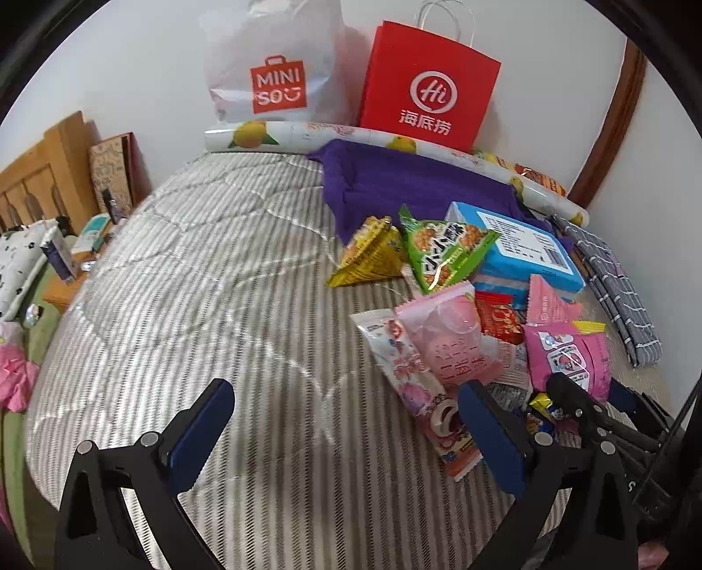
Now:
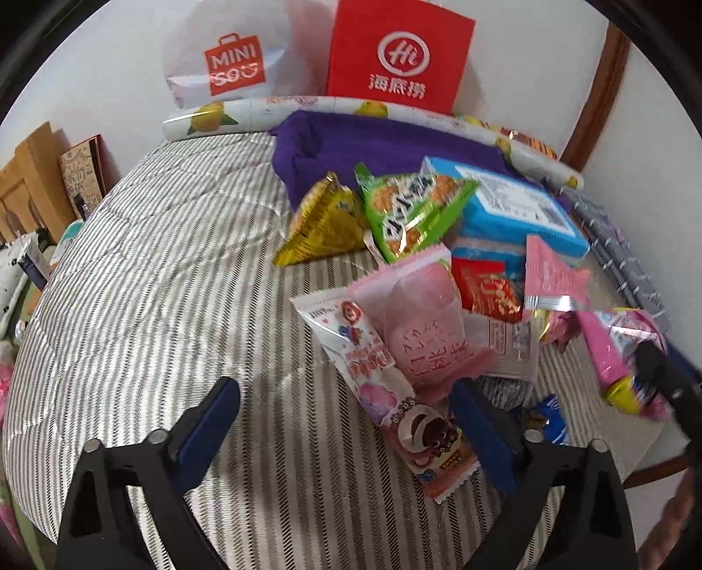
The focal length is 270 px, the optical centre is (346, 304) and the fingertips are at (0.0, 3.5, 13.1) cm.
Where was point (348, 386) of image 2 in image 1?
[391, 385]
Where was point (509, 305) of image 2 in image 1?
[513, 330]
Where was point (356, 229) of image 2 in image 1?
[397, 261]
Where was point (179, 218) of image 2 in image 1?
[232, 231]
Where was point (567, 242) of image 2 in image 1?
[565, 279]
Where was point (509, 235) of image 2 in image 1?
[518, 274]
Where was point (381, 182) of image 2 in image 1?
[422, 225]
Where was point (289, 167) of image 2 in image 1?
[340, 199]
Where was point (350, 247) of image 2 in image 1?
[390, 275]
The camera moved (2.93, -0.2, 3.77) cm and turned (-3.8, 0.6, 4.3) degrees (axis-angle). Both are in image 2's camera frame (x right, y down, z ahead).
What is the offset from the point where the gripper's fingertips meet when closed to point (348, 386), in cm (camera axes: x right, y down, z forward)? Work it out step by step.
Match in image 1: (391, 385)
Lens distortion: small
Corrected for the turn = (391, 385) rotated by (3.8, -0.6, -4.3) degrees = (393, 362)
Parallax in x = 393 - 348 = 45 px
Pixels from centre = 393 - 346 = 47 px
Depth = (focal length * move right - pixels from centre * move ahead) / parallax = (270 * 2.93 - 47 * 3.77) / 45 = (791.1 - 177.19) / 45 = 613.91 / 45 = 13.6 cm
Right of the camera: about 0.1 cm
Down from the camera: about 4.3 cm
From the fingertips = (right, down, depth) - fingertips = (0.1, 4.3, 13.6) - (0.0, 3.5, 13.1) = (0.1, 0.8, 0.5) cm
Between the fingers? yes
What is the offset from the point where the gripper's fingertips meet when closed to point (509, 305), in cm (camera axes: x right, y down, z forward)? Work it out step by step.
Match in image 1: (513, 330)
Lens distortion: too large to triangulate
Estimated depth: about 14.9 cm
Right of the camera: about 10.4 cm
Down from the camera: about 0.0 cm
From the fingertips = (right, down, depth) - fingertips = (10.4, 0.0, 14.9) - (0.0, 3.5, 13.1) = (10.4, -3.5, 1.8) cm
Between the fingers? no
